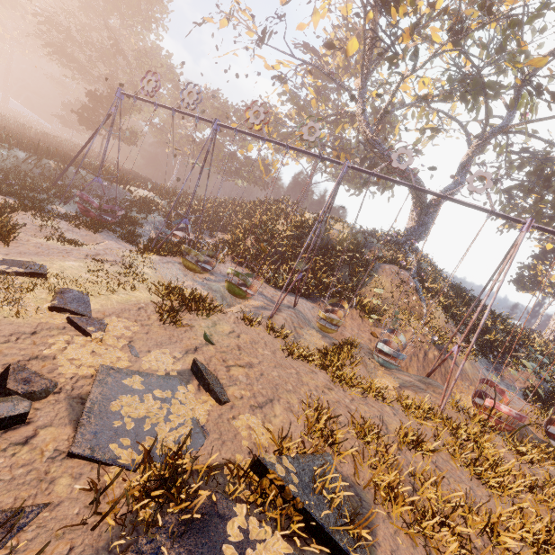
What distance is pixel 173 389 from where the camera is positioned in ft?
16.1

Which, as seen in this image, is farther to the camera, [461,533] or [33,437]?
[461,533]

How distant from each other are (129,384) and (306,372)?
4362 mm

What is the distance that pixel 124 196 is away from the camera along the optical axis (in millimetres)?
20680

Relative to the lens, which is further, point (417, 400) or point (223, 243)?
point (223, 243)

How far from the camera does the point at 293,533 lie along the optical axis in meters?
3.51

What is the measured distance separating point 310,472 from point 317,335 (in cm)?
797

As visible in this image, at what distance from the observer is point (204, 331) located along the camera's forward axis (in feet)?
24.7

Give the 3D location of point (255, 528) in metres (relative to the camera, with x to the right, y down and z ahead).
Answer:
(-0.24, 2.77, 3.16)

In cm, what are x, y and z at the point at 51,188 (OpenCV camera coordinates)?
(-1185, -468, 1534)

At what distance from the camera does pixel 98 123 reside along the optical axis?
33498 mm

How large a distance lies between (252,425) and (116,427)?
209 centimetres

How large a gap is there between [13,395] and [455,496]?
7.28m

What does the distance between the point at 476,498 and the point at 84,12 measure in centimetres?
6357

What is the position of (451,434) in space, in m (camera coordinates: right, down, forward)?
(4.34, 3.91, 7.10)

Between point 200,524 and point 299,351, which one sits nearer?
point 200,524

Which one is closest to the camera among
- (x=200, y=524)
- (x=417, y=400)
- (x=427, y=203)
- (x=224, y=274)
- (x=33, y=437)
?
(x=200, y=524)

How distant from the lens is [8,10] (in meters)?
47.1

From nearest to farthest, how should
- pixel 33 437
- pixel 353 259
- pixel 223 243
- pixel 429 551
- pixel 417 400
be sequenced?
pixel 33 437
pixel 429 551
pixel 417 400
pixel 353 259
pixel 223 243

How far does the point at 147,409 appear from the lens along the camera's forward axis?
4.31 metres

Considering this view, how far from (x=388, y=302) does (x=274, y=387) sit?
1197 centimetres

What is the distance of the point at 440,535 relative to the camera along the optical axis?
3.98m

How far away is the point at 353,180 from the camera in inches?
1762
